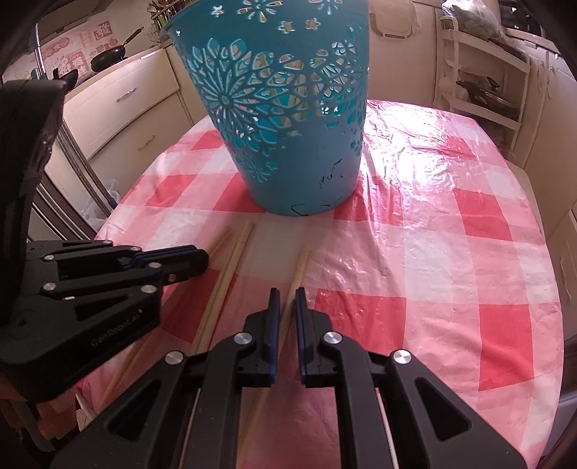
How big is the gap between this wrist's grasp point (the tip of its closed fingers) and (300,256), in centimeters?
3.4

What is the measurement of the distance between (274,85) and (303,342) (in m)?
0.114

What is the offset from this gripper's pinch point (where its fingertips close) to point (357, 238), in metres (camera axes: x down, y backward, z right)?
(-0.038, -0.020, 0.047)

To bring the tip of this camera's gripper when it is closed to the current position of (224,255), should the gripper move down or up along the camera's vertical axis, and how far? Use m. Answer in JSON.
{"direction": "up", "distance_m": 0.026}

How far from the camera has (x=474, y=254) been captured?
119 millimetres

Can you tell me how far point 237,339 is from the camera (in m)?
0.078

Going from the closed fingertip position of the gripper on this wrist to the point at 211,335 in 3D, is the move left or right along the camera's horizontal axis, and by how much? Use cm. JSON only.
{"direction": "left", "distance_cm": 4.9}

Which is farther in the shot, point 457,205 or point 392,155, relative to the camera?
point 392,155

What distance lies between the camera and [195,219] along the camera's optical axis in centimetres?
19.4

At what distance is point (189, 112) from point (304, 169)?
152.2 centimetres

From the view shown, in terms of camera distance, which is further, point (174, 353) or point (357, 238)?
point (357, 238)

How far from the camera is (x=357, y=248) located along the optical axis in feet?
0.475

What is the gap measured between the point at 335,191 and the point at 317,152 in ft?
0.134

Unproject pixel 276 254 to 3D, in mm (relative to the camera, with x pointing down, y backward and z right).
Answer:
(9, -154, -8)

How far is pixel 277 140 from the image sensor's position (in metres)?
0.115

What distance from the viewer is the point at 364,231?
15.1cm

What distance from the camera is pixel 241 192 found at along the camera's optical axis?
20.3cm

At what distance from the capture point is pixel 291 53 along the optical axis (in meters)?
0.072

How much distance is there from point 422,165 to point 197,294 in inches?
9.13

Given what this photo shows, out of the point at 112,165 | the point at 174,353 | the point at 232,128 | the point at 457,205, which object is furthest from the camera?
the point at 112,165

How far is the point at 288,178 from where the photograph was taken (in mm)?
140

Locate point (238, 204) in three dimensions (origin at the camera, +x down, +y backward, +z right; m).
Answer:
(-0.033, -0.194, -0.045)

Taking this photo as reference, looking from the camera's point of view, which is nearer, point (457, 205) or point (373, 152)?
point (457, 205)

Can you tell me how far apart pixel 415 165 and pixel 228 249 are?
0.628ft

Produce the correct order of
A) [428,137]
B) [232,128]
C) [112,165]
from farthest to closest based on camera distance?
[112,165] > [428,137] > [232,128]

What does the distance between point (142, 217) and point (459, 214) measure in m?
0.317

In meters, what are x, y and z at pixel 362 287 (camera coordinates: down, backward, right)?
(0.028, -0.127, 0.045)
